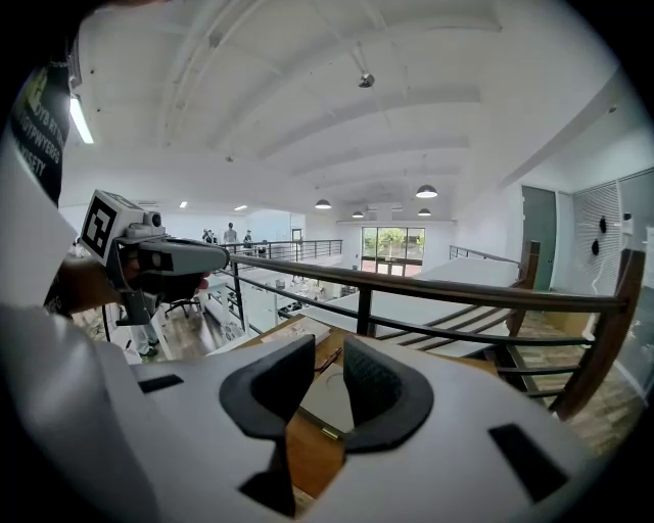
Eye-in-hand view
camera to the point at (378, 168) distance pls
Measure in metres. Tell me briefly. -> Roughly 4.60 metres.
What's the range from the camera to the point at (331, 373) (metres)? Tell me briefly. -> The depth is 0.42 metres.
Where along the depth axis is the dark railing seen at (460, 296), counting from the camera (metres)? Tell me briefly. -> It's about 0.49 metres away.
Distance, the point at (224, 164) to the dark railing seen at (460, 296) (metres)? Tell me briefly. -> That's roughly 6.06 metres.
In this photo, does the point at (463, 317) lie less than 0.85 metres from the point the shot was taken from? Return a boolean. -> False
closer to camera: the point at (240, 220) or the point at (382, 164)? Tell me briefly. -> That would be the point at (382, 164).
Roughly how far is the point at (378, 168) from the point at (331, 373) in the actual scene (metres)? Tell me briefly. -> Somewhere around 5.72 metres.
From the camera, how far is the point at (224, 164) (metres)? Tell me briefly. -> Somewhere near 3.90 metres.
